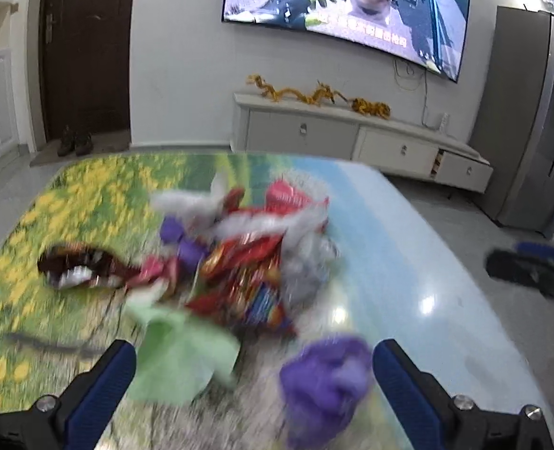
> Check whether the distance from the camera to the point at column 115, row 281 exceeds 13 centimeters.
yes
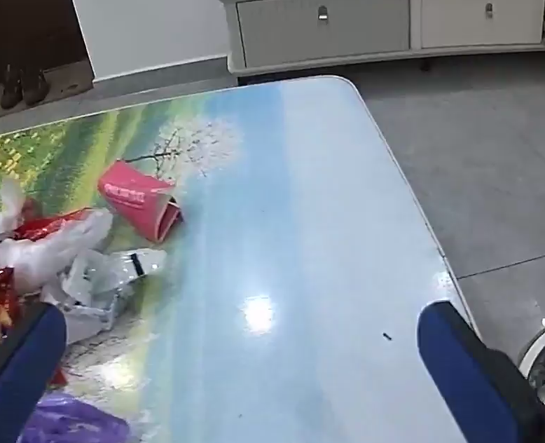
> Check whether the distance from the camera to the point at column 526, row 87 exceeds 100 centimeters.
yes
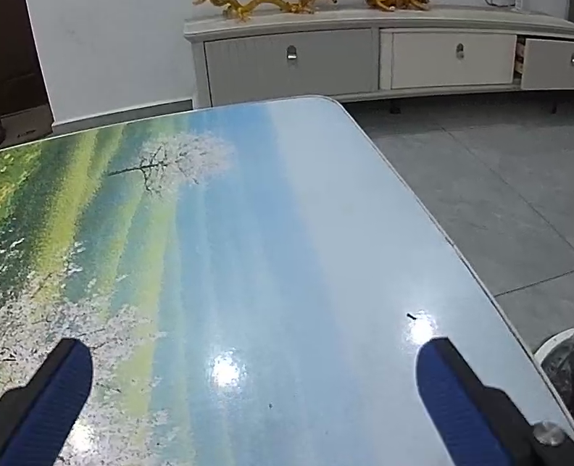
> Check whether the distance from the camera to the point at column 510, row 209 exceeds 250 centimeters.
no
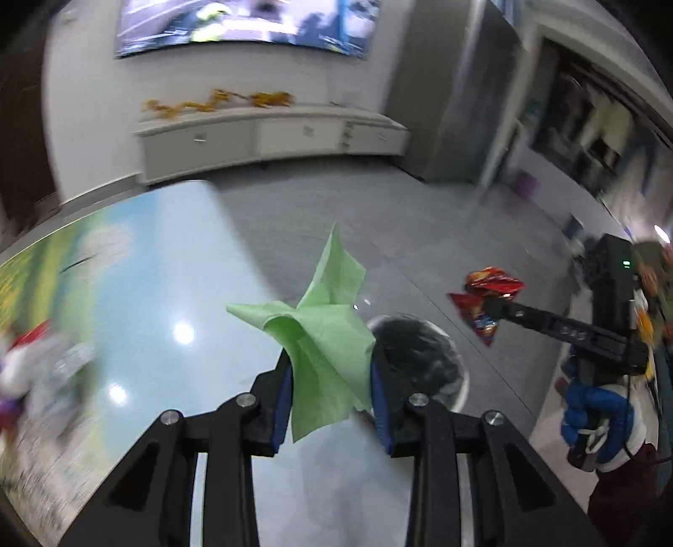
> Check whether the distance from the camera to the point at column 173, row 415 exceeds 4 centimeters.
yes
